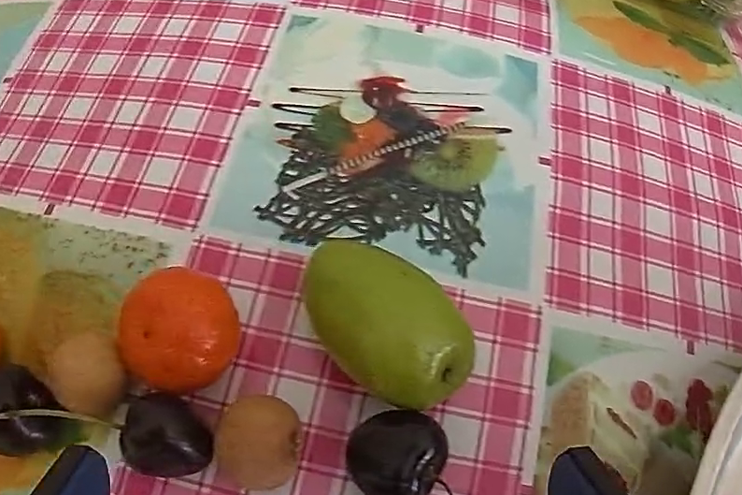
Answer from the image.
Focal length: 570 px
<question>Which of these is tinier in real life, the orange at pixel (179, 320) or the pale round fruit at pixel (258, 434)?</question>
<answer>pale round fruit</answer>
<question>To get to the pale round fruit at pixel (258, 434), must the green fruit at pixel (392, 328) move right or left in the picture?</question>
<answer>left</answer>
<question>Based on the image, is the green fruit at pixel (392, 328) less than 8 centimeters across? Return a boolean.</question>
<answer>true</answer>
